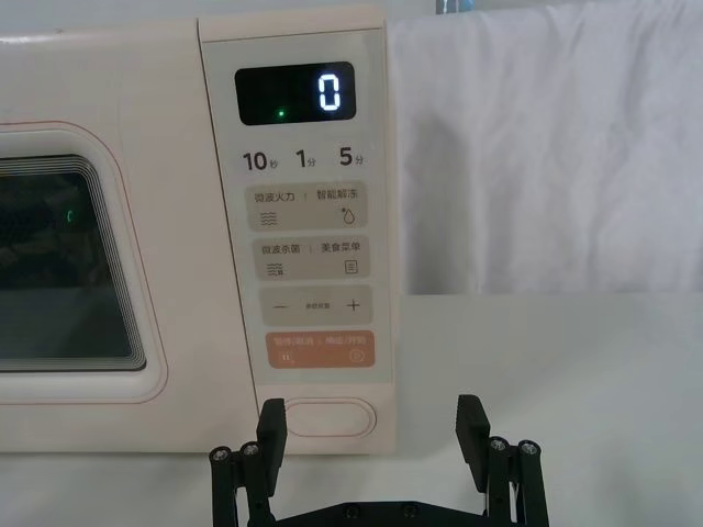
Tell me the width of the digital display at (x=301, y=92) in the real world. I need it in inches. 0.9 inches.
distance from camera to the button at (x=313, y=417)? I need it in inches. 10.0 inches.
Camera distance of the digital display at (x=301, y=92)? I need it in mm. 189 millimeters.
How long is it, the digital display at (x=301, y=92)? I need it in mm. 52 millimeters.
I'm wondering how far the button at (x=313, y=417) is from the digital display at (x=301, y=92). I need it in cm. 17.7 centimeters.
